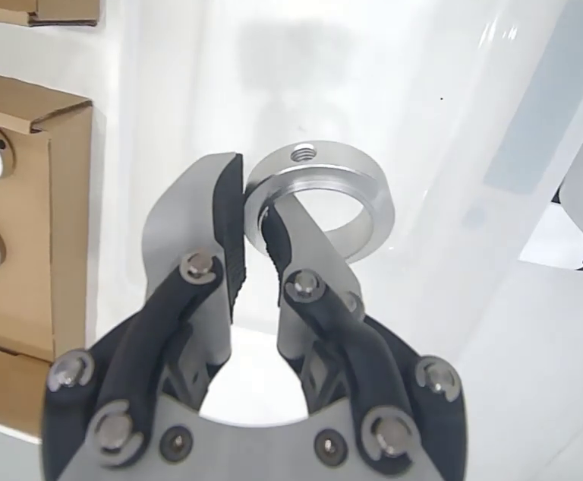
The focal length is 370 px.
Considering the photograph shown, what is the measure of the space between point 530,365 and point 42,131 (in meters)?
1.729

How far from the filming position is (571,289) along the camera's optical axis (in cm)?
125.2

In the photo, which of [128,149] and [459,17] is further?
[128,149]

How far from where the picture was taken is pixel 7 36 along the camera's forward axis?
0.214 m

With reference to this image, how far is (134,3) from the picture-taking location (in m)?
0.205

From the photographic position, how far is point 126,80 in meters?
0.230

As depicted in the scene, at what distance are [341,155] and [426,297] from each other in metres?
0.234

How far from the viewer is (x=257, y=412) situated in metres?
0.409

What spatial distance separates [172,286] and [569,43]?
0.268m

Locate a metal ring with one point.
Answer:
(367, 191)

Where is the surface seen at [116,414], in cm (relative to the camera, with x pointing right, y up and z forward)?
(-3.0, -3.0, 6.2)

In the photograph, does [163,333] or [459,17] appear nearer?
[163,333]

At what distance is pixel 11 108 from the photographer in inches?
7.39

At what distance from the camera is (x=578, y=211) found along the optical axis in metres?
0.312

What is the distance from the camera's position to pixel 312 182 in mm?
120

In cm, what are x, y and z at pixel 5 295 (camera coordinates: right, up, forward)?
(-28.6, -5.8, 33.9)

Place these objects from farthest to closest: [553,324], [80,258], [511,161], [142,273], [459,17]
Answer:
[553,324], [142,273], [80,258], [511,161], [459,17]

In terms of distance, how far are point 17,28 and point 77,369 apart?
0.267m
